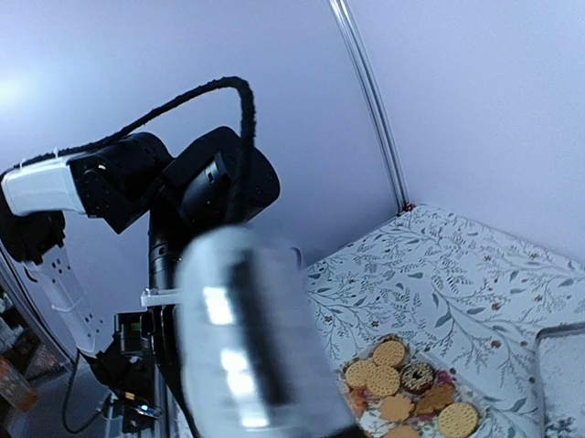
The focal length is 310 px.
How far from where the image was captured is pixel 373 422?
0.210ft

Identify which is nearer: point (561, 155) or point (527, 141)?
point (561, 155)

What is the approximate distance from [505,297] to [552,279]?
0.09 metres

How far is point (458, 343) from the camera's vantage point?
0.38 m

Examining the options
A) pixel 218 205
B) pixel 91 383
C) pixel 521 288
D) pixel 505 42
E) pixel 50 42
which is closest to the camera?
pixel 218 205

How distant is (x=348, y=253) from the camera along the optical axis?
710 mm

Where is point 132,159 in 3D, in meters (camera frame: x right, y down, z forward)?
(-0.130, -0.047, 0.225)

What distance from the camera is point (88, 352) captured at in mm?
407

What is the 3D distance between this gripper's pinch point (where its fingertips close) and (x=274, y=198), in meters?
0.14

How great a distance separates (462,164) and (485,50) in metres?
0.25

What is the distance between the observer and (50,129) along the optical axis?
1.651ft

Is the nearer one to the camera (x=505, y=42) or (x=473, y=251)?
(x=505, y=42)

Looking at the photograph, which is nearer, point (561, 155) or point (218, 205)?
point (218, 205)

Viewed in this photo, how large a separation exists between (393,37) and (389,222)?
47.2 cm

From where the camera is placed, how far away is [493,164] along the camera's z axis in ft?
1.66

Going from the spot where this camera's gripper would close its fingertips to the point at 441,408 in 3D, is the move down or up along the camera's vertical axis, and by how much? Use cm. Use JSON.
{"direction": "down", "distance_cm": 17.4}

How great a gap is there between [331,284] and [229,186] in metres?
0.48

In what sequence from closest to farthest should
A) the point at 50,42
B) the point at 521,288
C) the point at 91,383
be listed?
the point at 521,288, the point at 50,42, the point at 91,383

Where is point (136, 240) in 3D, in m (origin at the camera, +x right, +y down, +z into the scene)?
(-0.356, 0.052, 0.645)

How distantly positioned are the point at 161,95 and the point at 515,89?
66.4cm

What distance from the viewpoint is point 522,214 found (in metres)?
0.48

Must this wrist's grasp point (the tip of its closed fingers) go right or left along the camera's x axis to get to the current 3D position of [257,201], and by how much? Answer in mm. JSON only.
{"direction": "left", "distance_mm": 25}

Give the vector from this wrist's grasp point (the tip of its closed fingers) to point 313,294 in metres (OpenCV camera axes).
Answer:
(0.038, 0.105, 0.530)

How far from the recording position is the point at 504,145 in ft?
1.51

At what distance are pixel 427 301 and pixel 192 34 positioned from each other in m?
0.70

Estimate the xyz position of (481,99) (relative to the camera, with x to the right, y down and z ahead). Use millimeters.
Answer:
(336, -212, 461)

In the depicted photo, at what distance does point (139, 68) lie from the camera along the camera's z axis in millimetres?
544
